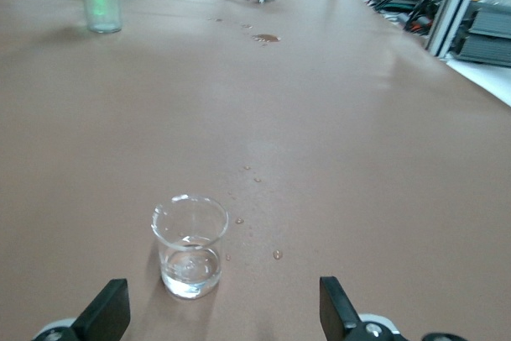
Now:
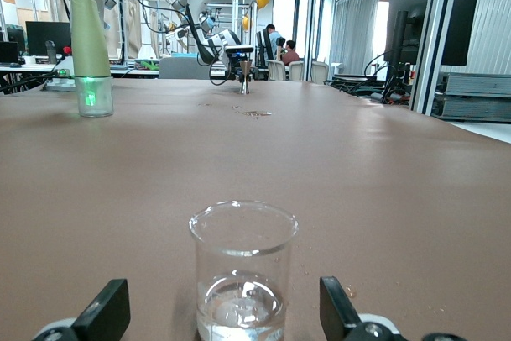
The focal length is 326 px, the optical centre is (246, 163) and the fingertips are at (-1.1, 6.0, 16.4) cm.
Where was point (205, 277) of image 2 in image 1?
[164, 251]
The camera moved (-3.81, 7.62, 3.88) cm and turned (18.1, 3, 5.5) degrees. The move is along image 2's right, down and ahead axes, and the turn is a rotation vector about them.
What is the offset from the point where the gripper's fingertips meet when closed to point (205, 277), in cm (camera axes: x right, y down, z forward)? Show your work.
In image 1: (164, 251)
Lens distortion: small
Corrected for the turn = (164, 251) rotated by (-18.1, -3, -5.5) degrees = (147, 389)
Parallax in y = 389 − 277 = 112 px
Pixels from centre = 389 − 163 = 226 px
Depth = (focal length × move down − pixels from centre × move ahead) ÷ parallax = (326 × 7.62 − 226 × 3.88) ÷ 112 = (2484.12 − 876.88) ÷ 112 = 1607.24 ÷ 112 = 14.4 cm
Right of the camera = (x − centre x) × depth ÷ focal length = (205 − 246) × 14.4 ÷ 326 = -1.8 cm
Down from the camera = (y − centre y) × depth ÷ focal length = (277 − 163) × 14.4 ÷ 326 = 5.0 cm
Offset = (right, down, depth) − fingertips = (-1.8, 5.0, 14.4) − (-1.1, 6.0, 16.4) = (-0.7, -1.0, -2.0) cm
Between the fingers? maybe
